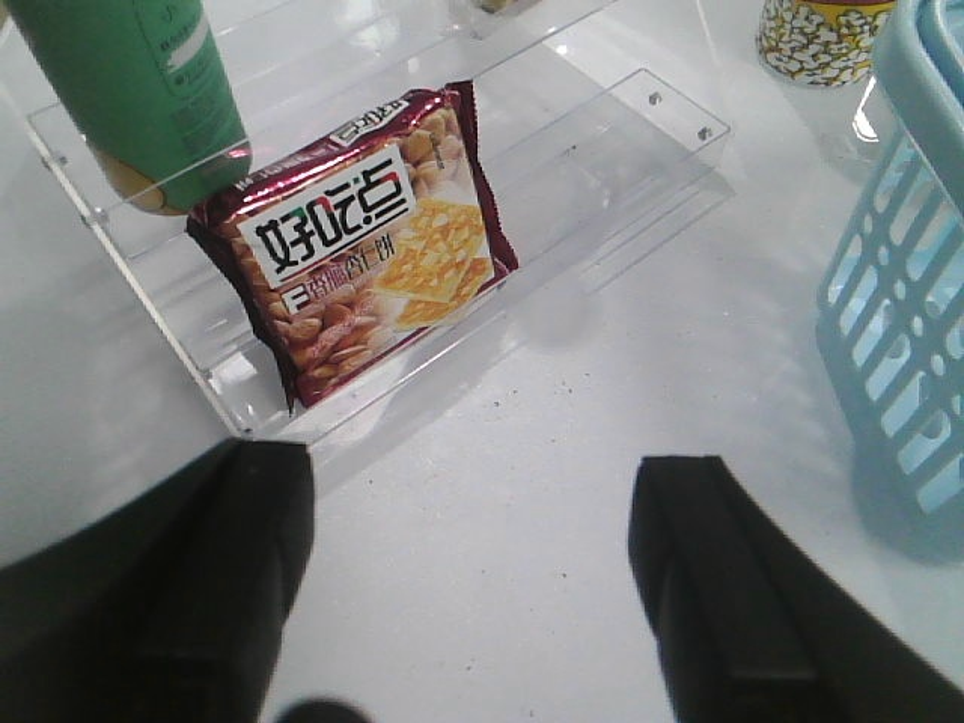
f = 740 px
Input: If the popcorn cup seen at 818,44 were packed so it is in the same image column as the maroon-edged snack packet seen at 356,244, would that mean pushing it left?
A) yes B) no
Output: A) yes
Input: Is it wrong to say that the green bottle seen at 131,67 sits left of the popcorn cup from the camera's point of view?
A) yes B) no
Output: B) no
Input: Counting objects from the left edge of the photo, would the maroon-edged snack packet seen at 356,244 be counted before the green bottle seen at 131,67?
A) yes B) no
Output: B) no
